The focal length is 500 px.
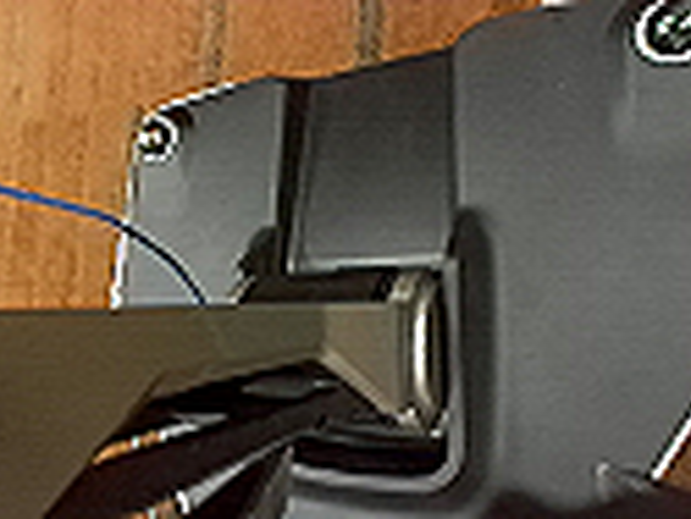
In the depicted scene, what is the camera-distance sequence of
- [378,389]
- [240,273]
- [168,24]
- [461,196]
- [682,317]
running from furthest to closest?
[168,24] > [240,273] > [461,196] > [682,317] > [378,389]

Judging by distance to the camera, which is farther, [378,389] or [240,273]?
[240,273]

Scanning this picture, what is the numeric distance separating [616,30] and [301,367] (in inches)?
14.24

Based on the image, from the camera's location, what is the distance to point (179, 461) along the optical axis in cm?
21.6

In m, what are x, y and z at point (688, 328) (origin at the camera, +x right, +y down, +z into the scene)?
(0.241, 0.049, 0.341)

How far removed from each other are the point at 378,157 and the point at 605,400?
30.7 centimetres

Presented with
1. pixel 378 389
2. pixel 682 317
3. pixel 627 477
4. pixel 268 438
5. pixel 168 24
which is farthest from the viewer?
pixel 168 24

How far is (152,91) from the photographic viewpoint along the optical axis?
40.43 inches

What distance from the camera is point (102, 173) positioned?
108.6 centimetres

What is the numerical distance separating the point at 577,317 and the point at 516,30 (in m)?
0.254

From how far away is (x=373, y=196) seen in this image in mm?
509

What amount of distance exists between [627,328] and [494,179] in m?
0.155

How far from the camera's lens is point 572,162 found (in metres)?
0.394

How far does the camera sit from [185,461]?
0.713 ft

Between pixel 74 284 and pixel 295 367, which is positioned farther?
pixel 74 284

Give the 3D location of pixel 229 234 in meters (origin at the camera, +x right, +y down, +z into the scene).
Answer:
(-0.125, -0.027, 0.550)

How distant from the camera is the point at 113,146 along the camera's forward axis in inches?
42.28

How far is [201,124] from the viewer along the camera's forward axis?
23.73 inches

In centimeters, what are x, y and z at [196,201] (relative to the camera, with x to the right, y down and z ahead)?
(-17.0, -6.7, 58.3)

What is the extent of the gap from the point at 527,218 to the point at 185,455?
30.6 centimetres

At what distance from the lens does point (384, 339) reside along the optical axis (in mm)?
317

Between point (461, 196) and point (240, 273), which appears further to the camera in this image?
point (240, 273)

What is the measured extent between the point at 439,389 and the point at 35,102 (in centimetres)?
126.1
